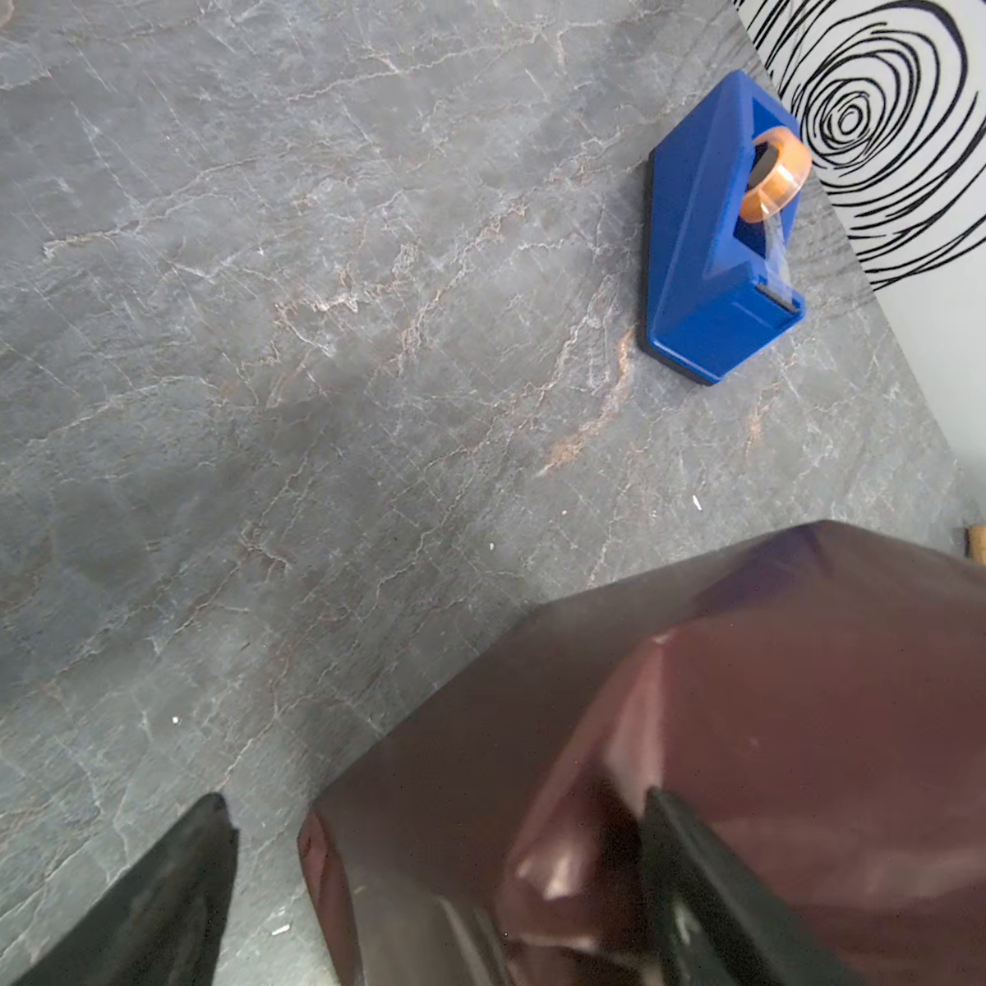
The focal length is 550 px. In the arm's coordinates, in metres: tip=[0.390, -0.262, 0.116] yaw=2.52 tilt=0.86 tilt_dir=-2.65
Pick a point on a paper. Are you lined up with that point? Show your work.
Paper: pixel (808, 726)
Spot straight below the gripper: (292, 740)
Offset right in the image: about 0.053 m
Offset up in the image: about 0.012 m
Image right, in the arm's axes = (cos(yaw), sin(yaw)) = (cos(2.52), sin(2.52)) = (-0.813, 0.582)
Image up, in the arm's axes = (-sin(yaw), cos(yaw)) = (-0.582, -0.813)
Move = offset right * image right + offset up * image up = 0.053 * (-0.813, 0.582) + 0.012 * (-0.582, -0.813) = (-0.050, 0.021) m
Goal = tip + move = (0.390, -0.262) + (-0.050, 0.021) = (0.340, -0.241) m
Length of the move = sqrt((-0.050)^2 + 0.021^2) = 0.054 m
Lined up (within 0.02 m)? 0.054 >= 0.02, so no
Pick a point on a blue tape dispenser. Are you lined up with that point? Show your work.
Blue tape dispenser: pixel (720, 249)
Spot straight below the gripper: (292, 740)
Offset right in the image: about 0.201 m
Offset up in the image: about 0.224 m
Image right, in the arm's axes = (cos(yaw), sin(yaw)) = (cos(2.52), sin(2.52)) = (-0.813, 0.582)
Image up, in the arm's axes = (-sin(yaw), cos(yaw)) = (-0.582, -0.813)
Move = offset right * image right + offset up * image up = 0.201 * (-0.813, 0.582) + 0.224 * (-0.582, -0.813) = (-0.294, -0.065) m
Goal = tip + move = (0.390, -0.262) + (-0.294, -0.065) = (0.096, -0.327) m
Length of the move = sqrt((-0.294)^2 + (-0.065)^2) = 0.301 m
Lined up (within 0.02 m)? 0.301 >= 0.02, so no
